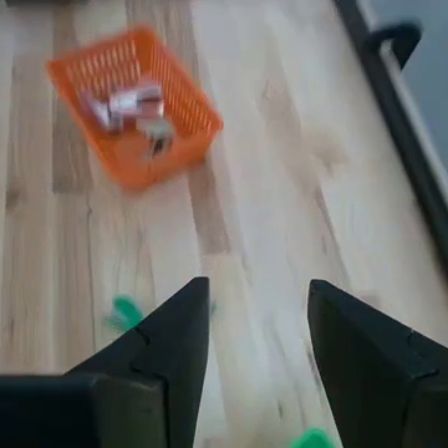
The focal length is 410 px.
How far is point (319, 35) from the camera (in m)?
0.50
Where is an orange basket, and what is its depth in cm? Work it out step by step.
Pixel: (103, 69)
Endpoints: (98, 41), (179, 170)
Span in pixels = √((179 - 98)² + (170 - 41)²) = 152 px
Physical span ≈ 15.4 cm
Depth = focal length × physical span / span in pixels = 410 × 15.4 / 152 = 41.5 cm
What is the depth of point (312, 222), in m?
0.40
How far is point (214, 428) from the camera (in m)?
0.32
